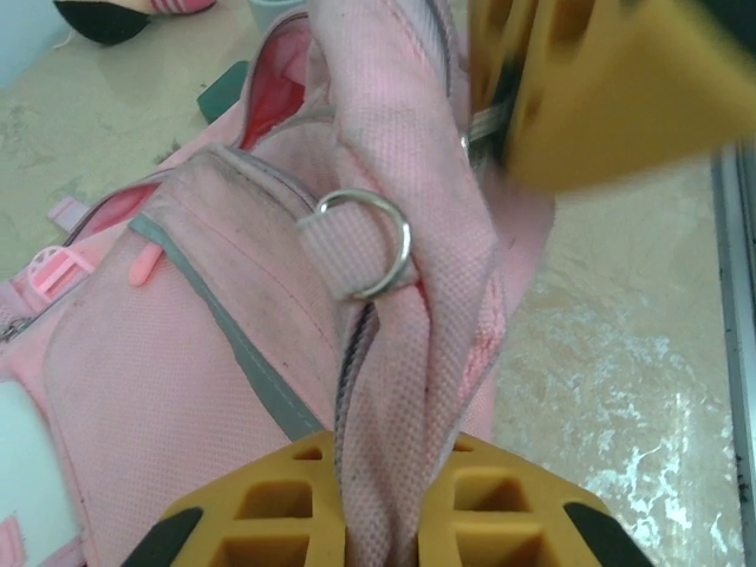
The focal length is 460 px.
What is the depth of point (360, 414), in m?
0.07
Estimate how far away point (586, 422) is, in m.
0.24
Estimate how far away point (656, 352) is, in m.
0.26
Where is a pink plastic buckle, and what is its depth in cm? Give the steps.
Position in the image: (56, 268)
Opposite edges: (31, 288), (76, 254)
Size in the image = √((76 − 31)² + (288 − 254)²) = 56 px
Physical size ≈ 3.5 cm
Depth = focal length × physical size ÷ size in the image = 460 × 3.5 ÷ 56 = 28.8 cm
